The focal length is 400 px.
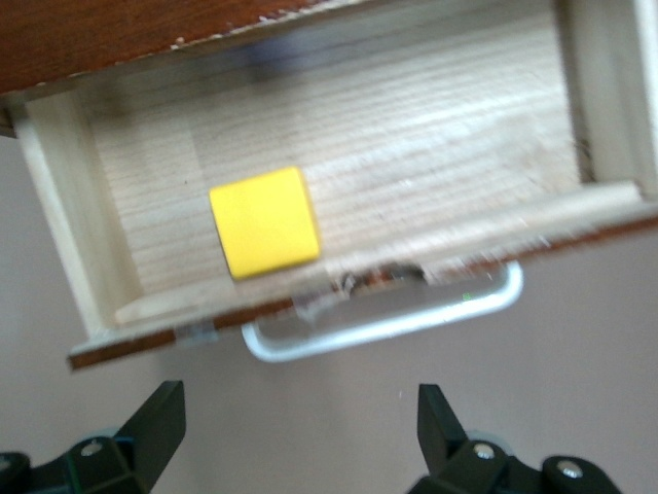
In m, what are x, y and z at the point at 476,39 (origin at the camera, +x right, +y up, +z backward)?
(0.088, 0.127, -0.240)

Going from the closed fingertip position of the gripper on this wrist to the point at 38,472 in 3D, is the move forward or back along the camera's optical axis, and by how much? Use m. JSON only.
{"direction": "back", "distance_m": 0.060}

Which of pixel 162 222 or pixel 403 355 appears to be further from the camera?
pixel 403 355

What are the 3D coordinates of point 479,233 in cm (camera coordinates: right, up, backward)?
(8.1, 0.8, -21.7)

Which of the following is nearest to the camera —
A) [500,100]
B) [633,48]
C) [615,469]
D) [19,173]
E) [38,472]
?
[38,472]

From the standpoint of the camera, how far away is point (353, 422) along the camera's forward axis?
0.397 m

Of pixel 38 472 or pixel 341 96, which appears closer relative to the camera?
pixel 38 472

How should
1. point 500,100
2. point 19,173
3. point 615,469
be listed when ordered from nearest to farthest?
point 500,100, point 19,173, point 615,469

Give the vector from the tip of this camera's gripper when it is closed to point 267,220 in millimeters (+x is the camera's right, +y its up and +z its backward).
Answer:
(-22, 74, -43)

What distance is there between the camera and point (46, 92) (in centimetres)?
17.1

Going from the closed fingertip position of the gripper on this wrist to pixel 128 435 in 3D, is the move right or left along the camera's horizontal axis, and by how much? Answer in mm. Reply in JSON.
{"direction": "left", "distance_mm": 48}

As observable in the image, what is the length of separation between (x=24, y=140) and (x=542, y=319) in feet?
1.388

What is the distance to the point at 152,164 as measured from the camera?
0.253 meters

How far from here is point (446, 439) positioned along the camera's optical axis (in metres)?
0.114

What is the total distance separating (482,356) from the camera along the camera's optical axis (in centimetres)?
38.9

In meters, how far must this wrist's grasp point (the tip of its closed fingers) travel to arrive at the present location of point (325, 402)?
0.250

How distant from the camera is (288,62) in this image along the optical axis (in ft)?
0.799

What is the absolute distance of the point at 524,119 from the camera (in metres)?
0.247

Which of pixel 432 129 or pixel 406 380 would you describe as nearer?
pixel 432 129

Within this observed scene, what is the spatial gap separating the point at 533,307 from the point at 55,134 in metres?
0.403

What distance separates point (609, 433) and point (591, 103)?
339 mm

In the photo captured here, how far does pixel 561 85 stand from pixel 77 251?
0.297m

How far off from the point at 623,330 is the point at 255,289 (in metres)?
0.374

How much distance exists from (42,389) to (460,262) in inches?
16.83

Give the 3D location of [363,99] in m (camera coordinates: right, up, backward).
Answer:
(0.020, 0.093, -0.246)

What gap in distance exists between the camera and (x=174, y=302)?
227 mm

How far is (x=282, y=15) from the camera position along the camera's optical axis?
0.523 ft
